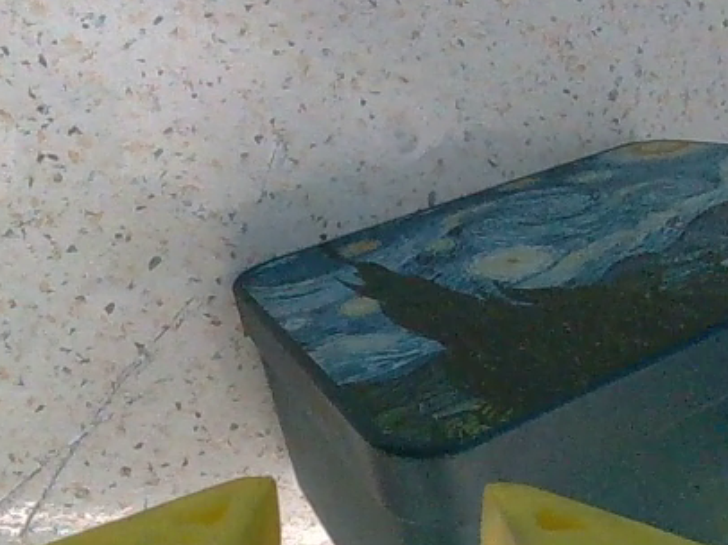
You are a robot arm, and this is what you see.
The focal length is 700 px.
how far away is the tin seen at (585, 282) from the camera in this shot
(in metres) Answer in JSON. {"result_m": 0.157}
So how far is the spot at pixel (192, 443) from the tin seen at (585, 282)? (in metres) Answer in JSON. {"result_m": 0.138}
What's the 3D distance the spot at pixel (682, 415) to the spot at pixel (187, 278)? (in metres) Answer in JSON. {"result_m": 0.146}
Distance between the spot at pixel (214, 259) and the spot at pixel (260, 38) please
(in metres) Answer in JSON. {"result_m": 0.069}
Tell me the distance between the spot at pixel (117, 54) and the spot at pixel (468, 248). (in metres) Answer in JSON. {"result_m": 0.113}
